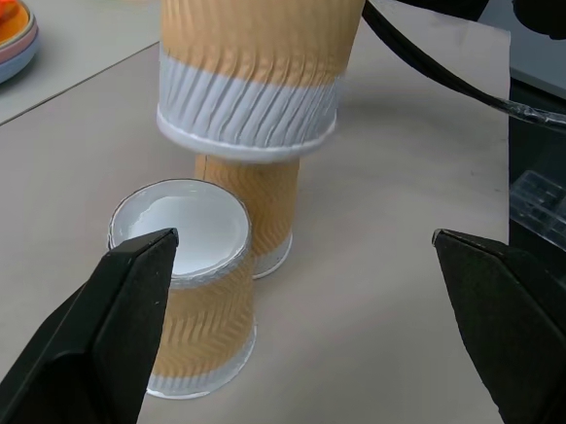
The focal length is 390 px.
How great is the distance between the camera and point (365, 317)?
214 millimetres

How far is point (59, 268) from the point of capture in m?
0.207

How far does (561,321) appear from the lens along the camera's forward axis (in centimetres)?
6.3

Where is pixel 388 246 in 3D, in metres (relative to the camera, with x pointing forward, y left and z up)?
(0.254, -0.069, -0.023)

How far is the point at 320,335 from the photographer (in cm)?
20.2

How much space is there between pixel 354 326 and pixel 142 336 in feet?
0.507

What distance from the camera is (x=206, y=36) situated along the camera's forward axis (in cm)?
12.7

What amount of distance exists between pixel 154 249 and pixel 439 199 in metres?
0.259

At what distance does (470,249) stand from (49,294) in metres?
0.200

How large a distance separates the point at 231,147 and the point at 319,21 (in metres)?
0.054

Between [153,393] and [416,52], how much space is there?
0.245m

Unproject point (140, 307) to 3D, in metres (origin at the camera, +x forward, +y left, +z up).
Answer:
(0.074, 0.028, -0.019)

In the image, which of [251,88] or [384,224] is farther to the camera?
[384,224]

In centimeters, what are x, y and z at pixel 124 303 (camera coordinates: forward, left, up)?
(6.7, 2.8, -1.6)

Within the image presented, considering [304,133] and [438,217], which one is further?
[438,217]

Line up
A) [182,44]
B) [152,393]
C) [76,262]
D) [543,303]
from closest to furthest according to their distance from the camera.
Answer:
[543,303], [182,44], [152,393], [76,262]

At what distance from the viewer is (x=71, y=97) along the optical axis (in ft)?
1.060

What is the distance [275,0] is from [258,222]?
11.0 centimetres

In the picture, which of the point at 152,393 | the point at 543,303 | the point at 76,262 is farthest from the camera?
the point at 76,262

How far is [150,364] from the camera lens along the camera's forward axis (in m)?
0.079

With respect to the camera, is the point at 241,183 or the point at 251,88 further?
the point at 241,183

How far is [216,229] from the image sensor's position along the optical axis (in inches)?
5.79

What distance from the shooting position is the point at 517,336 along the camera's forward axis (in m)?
0.071
